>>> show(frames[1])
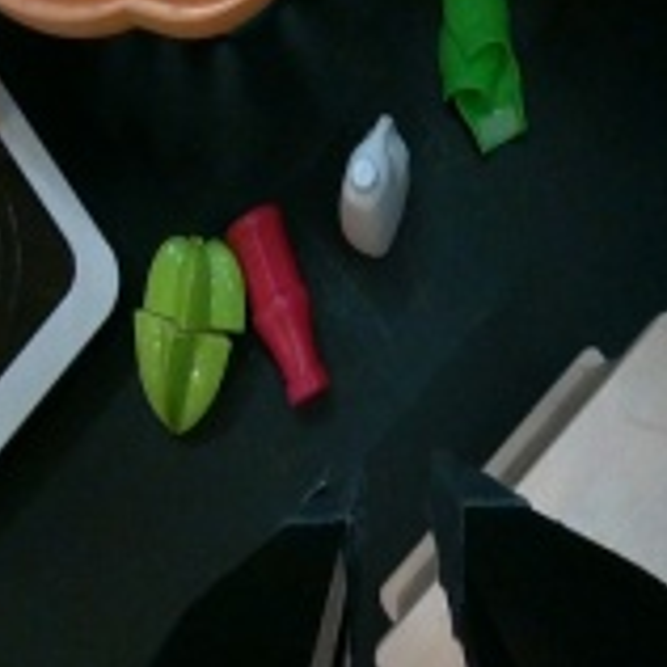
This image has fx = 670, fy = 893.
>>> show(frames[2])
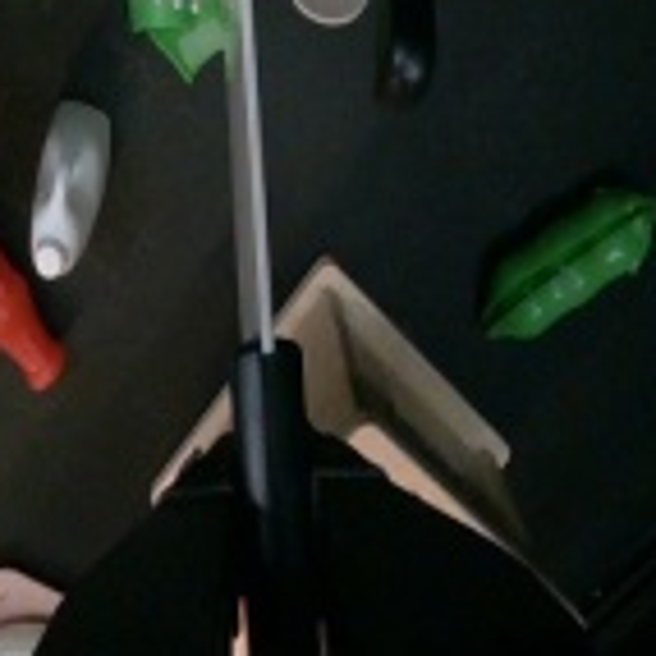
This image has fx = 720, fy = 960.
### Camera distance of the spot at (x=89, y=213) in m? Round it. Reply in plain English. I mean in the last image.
Measured from the camera, the spot at (x=89, y=213) is 0.29 meters away.

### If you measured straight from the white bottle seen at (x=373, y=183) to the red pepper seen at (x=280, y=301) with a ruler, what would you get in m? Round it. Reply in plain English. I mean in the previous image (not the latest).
Measured point to point, the white bottle seen at (x=373, y=183) and the red pepper seen at (x=280, y=301) are 0.07 meters apart.

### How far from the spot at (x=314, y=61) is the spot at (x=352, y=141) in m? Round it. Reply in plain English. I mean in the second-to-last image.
Straight-line distance, the spot at (x=352, y=141) to the spot at (x=314, y=61): 0.04 meters.

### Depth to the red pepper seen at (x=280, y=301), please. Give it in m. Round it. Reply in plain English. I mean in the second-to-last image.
The red pepper seen at (x=280, y=301) sits 0.34 meters from the camera.

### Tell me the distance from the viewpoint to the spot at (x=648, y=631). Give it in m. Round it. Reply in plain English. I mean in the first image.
The distance between the lens and the spot at (x=648, y=631) is 0.08 meters.

